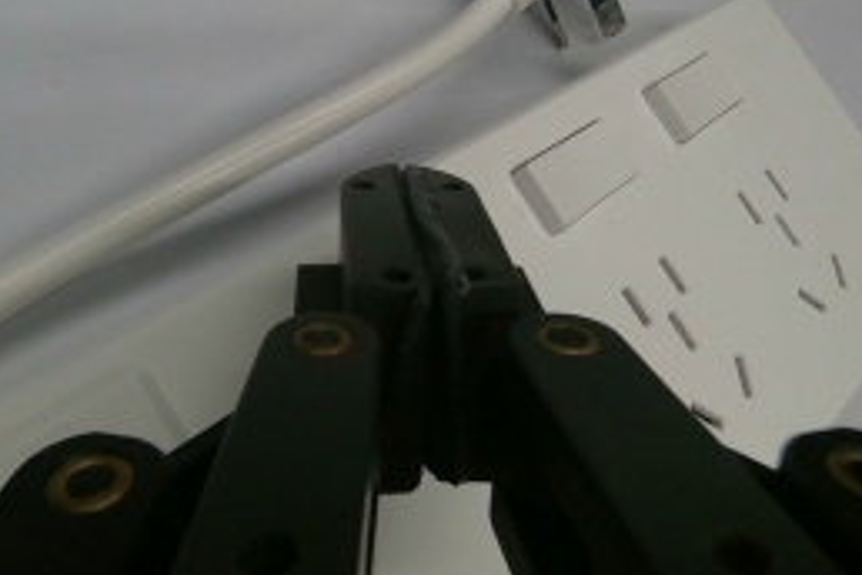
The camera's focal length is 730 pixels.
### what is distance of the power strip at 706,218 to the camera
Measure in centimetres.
approximately 14.7 centimetres

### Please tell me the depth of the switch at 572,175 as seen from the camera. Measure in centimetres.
approximately 13.5 centimetres

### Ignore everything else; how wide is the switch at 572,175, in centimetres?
approximately 1.3 centimetres

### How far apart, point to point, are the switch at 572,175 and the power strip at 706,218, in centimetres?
approximately 3.4 centimetres

